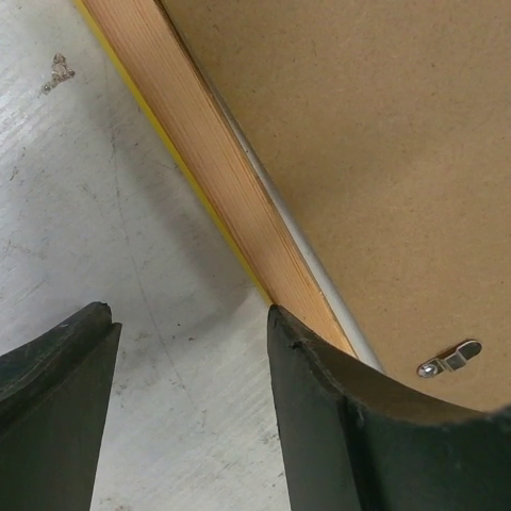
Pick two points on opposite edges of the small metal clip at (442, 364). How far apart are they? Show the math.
Actual span ≈ 3.0 cm
Opposite edges: (419, 376), (481, 345)
Span in the image = √((481 - 419)² + (376 - 345)²) = 69 px
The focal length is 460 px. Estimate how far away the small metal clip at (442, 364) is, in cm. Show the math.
Depth = focal length × actual span / span in the image = 460 × 3.0 / 69 = 20.0 cm
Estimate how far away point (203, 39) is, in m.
0.132
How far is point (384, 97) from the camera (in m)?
0.151
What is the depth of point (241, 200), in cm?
13.8
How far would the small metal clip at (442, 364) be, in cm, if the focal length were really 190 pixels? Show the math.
Depth = focal length × actual span / span in the image = 190 × 3.0 / 69 = 8.3 cm
